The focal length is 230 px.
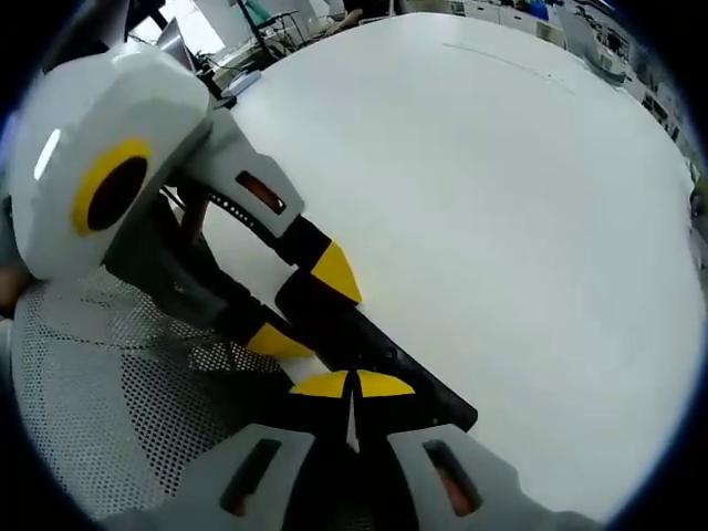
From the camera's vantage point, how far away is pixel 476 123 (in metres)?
0.19

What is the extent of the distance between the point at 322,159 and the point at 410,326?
0.586 ft

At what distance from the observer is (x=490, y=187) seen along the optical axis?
159 millimetres

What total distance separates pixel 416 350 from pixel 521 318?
74 mm

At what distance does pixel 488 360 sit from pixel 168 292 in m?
0.18

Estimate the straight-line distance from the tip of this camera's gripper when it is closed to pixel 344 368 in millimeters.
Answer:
18

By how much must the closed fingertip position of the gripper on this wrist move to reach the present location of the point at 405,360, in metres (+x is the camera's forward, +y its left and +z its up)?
(-0.003, -0.019, 0.001)

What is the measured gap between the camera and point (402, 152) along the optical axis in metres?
0.20

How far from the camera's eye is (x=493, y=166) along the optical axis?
0.540 ft

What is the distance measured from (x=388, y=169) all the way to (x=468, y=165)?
72 mm

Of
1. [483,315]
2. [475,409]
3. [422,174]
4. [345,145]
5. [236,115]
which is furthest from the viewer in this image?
[236,115]

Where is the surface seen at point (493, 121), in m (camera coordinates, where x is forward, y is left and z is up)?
(0.184, -0.155, 0.159)

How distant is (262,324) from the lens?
0.12 meters

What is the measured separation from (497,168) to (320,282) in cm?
17.6

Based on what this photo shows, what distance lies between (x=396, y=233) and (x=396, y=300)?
0.05m

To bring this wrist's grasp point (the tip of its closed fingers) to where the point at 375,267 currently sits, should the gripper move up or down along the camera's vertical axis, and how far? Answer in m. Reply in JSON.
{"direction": "up", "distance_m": 0.055}

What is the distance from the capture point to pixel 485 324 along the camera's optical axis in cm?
12.7

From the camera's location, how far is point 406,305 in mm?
146

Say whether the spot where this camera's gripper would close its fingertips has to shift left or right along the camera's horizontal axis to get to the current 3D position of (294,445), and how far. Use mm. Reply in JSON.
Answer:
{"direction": "left", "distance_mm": 27}

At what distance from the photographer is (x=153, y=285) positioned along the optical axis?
0.260 feet

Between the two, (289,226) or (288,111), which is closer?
(289,226)

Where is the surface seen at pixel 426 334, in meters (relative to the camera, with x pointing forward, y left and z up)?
(0.136, -0.046, -0.042)

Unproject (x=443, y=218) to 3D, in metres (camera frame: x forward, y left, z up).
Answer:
(0.161, -0.067, 0.035)

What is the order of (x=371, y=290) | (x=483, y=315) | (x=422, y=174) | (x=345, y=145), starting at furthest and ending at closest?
(x=345, y=145) → (x=422, y=174) → (x=371, y=290) → (x=483, y=315)

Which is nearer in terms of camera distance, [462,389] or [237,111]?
[462,389]

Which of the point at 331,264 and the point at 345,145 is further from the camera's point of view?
the point at 345,145

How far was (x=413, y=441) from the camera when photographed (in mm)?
51
